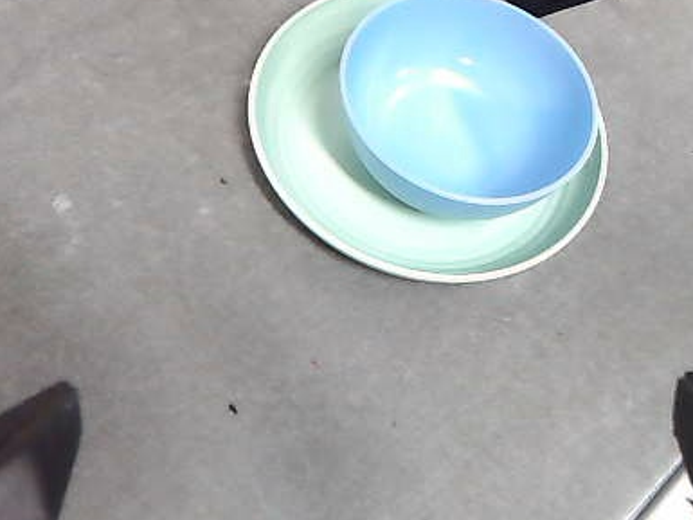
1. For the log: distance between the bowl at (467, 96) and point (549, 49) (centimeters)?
5.4 centimeters
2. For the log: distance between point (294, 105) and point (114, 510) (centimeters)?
22.2 centimeters
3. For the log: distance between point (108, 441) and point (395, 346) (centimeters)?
13.7 centimeters
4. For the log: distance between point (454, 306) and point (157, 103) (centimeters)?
19.6 centimeters
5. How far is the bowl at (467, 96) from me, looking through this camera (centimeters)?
46.6 centimeters
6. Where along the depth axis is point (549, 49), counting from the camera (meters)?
0.441 meters
